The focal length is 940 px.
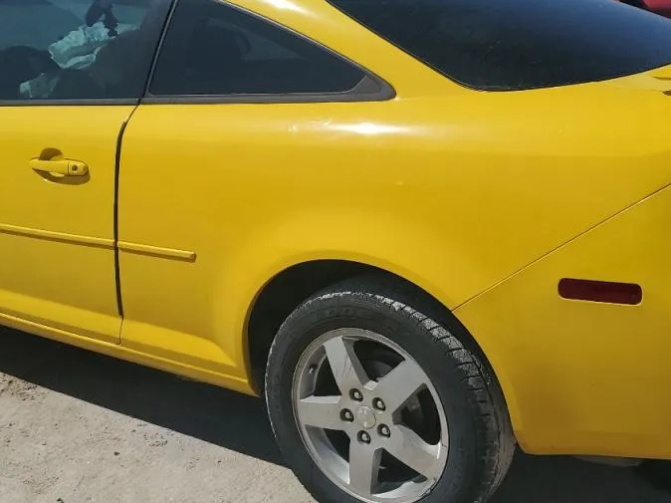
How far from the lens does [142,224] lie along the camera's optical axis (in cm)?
275

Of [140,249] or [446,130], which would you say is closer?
[446,130]

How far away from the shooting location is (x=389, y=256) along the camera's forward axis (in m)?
2.31

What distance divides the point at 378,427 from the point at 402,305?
371mm

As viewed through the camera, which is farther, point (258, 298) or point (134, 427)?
point (134, 427)

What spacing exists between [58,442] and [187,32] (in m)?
1.43

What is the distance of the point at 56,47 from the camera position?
328 centimetres

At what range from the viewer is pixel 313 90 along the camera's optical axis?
253 centimetres

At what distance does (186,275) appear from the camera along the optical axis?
8.93ft

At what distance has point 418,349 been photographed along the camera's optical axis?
2.34m

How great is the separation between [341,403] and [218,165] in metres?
0.73

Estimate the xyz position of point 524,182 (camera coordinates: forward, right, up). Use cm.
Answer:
(215, 43, 16)

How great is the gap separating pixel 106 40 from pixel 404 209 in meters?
1.33

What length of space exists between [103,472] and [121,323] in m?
0.47

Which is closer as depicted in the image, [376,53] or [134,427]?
[376,53]

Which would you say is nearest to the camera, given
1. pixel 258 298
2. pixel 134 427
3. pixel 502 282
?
pixel 502 282

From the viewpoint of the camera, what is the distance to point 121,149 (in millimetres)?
2770

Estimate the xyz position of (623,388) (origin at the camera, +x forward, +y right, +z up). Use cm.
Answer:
(214, 65, -31)

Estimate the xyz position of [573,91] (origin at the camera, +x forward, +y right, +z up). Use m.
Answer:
(2.30, 0.58, 0.39)

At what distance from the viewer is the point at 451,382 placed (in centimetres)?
231

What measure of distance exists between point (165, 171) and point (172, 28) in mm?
473

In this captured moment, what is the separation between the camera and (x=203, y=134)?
2628mm

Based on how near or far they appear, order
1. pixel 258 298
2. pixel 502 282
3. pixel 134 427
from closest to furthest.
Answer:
1. pixel 502 282
2. pixel 258 298
3. pixel 134 427
